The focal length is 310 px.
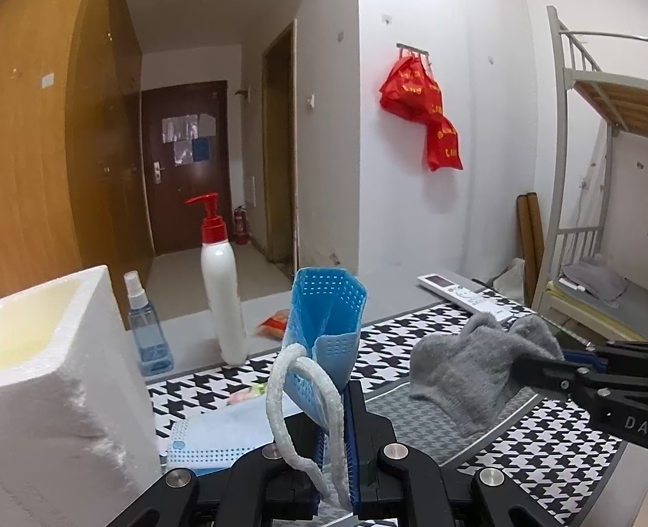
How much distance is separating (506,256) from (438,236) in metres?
0.805

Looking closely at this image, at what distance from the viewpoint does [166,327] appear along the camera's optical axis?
1.433ft

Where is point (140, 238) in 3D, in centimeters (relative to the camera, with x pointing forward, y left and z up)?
(264.1, 175.8, 29.3)

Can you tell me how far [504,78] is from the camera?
1567mm

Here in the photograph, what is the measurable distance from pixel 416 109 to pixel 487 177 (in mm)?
760

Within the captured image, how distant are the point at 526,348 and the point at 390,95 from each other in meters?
1.330

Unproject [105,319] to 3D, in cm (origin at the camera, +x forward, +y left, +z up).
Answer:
(19.2, 16.7, -3.6)

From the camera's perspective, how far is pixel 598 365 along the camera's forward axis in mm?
129

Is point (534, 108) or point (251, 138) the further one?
point (251, 138)

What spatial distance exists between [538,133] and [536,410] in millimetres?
2453

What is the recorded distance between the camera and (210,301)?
0.326 m

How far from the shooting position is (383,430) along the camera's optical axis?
84 millimetres

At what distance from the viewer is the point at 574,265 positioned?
126.7 cm

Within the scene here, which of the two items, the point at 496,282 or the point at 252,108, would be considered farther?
the point at 252,108

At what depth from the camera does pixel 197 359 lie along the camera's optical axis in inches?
14.28

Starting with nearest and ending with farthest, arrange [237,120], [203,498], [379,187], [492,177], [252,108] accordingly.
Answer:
[203,498]
[379,187]
[492,177]
[252,108]
[237,120]

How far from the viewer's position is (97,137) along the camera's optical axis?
4.366 feet

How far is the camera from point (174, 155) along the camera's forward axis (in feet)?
10.550

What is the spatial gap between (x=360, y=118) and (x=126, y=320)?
5.599 ft

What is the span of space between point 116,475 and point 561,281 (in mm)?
1675

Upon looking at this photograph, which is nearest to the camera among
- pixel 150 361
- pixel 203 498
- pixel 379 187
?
pixel 203 498

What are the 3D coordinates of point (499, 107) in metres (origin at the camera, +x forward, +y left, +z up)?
(1.617, -1.103, 1.056)

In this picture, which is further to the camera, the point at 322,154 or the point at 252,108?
the point at 252,108
